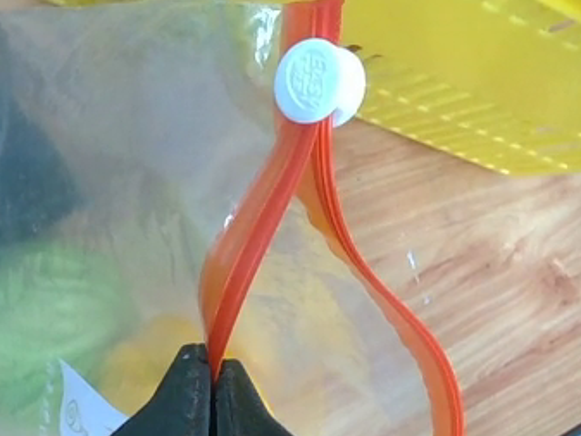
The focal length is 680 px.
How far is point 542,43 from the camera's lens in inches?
11.80

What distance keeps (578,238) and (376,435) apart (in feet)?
0.814

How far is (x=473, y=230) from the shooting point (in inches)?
20.83

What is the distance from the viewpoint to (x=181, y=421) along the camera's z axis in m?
0.098

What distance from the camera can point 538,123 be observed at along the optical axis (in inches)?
15.31

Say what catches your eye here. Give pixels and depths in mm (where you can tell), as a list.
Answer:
- slider [319, 83]: 128 mm
- zipper [250, 219]
- zip-top bag [85, 124]

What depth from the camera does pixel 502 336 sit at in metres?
0.530

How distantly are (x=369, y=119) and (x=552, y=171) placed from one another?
12.9 centimetres

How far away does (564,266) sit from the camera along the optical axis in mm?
570

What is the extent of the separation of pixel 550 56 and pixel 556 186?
11.40 inches

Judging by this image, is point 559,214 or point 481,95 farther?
point 559,214

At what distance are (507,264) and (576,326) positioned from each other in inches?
3.45

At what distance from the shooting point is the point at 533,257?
0.555 m

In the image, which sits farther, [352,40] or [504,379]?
[504,379]

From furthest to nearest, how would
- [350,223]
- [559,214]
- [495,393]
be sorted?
[559,214], [495,393], [350,223]

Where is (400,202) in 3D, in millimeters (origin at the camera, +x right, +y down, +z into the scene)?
(78, -10, 500)

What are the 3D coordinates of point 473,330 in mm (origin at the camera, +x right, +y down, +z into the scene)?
(136, 85, 517)

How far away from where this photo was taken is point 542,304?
553mm
